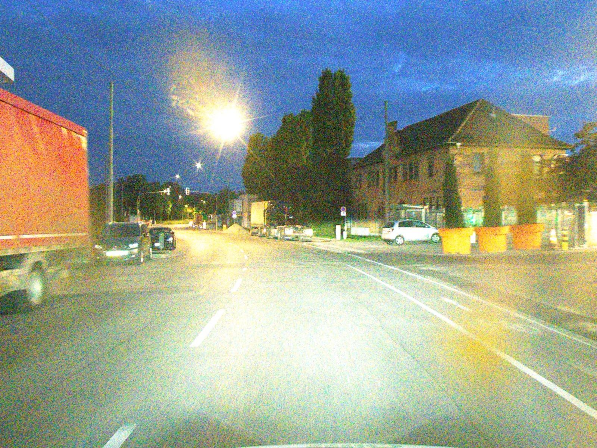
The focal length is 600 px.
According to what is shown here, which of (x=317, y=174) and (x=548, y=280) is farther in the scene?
(x=317, y=174)

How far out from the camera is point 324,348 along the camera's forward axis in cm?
730

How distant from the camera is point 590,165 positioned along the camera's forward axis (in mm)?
39595

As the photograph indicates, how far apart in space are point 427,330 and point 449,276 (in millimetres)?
9052

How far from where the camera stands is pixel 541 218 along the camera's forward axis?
3354 centimetres

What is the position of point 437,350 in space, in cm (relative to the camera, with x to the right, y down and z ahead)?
(169, 147, 727)

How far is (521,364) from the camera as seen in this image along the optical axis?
659 centimetres

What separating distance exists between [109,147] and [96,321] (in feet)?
117

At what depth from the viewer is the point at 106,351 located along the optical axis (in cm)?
734

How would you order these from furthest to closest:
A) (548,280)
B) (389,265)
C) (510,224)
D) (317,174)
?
(317,174), (510,224), (389,265), (548,280)

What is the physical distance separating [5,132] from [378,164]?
48474 millimetres

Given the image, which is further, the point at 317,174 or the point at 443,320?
the point at 317,174

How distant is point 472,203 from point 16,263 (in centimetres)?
3782

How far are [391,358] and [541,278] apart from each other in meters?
10.8

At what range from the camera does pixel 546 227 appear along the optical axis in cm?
3318

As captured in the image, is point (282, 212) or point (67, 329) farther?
point (282, 212)

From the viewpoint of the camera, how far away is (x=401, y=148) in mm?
52130

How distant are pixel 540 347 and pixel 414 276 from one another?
10.5m

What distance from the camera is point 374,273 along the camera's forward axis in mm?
18785

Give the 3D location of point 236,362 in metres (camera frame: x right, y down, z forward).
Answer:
(-0.68, 1.45, 6.63)

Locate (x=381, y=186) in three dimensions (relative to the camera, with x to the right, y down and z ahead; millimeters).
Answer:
(7841, -3364, 56231)

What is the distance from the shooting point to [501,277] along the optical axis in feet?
54.2

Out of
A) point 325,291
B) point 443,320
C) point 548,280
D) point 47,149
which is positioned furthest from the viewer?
point 548,280
